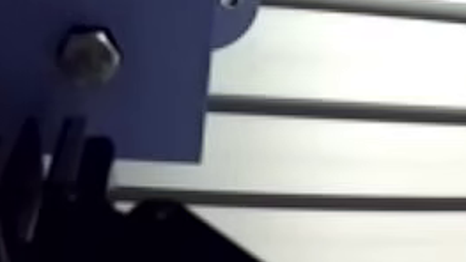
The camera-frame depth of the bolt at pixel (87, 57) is twenty centimetres.
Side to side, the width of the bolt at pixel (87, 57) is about two centimetres.
